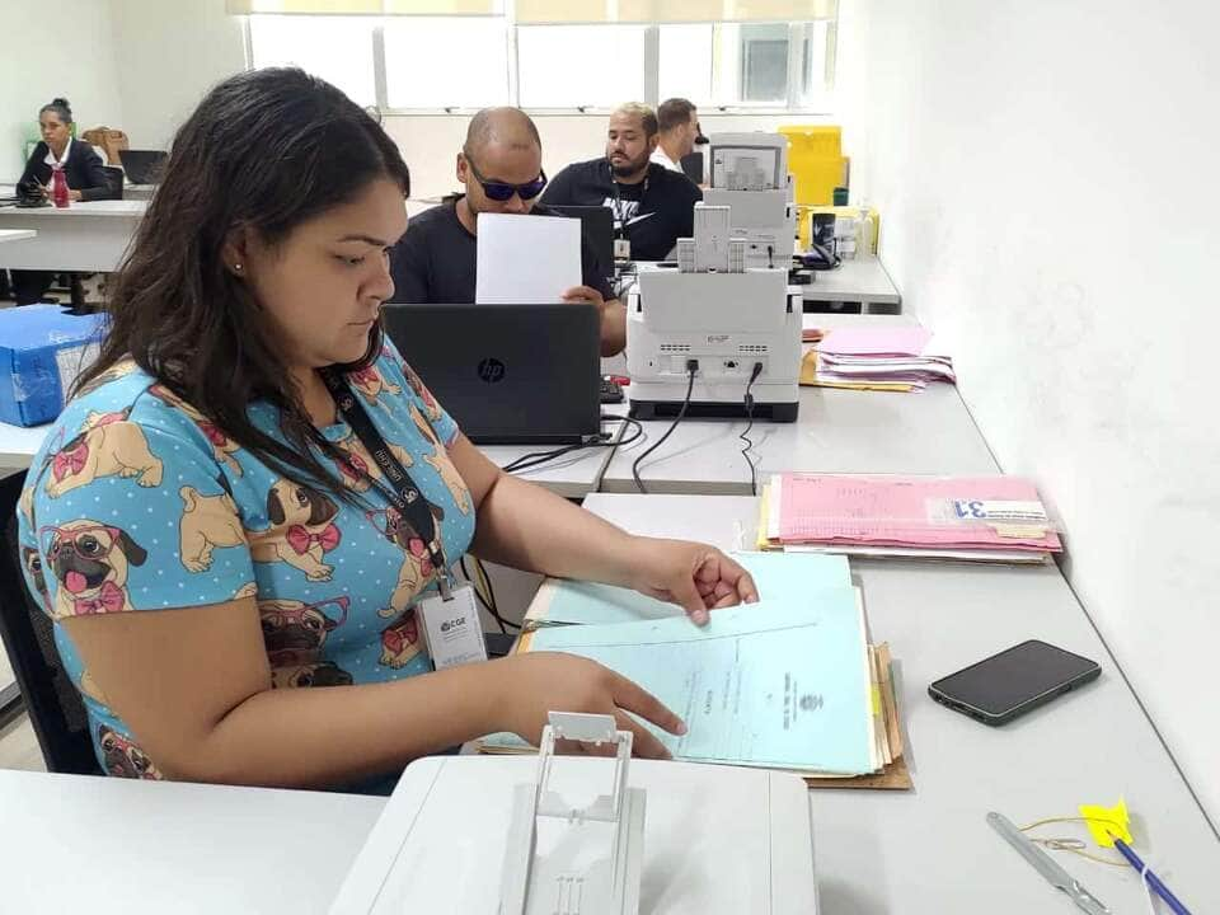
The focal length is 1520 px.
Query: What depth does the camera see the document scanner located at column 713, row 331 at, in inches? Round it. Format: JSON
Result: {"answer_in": 87}
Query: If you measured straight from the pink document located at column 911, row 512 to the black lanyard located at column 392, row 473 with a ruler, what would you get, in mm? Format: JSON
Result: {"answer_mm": 652}
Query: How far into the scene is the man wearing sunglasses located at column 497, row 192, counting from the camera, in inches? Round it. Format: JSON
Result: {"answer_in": 103}
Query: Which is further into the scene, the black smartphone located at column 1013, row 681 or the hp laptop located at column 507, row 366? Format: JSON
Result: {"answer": "hp laptop"}
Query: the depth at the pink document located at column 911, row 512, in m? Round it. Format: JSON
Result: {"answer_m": 1.83}
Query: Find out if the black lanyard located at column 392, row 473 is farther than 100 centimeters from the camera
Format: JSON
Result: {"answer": true}
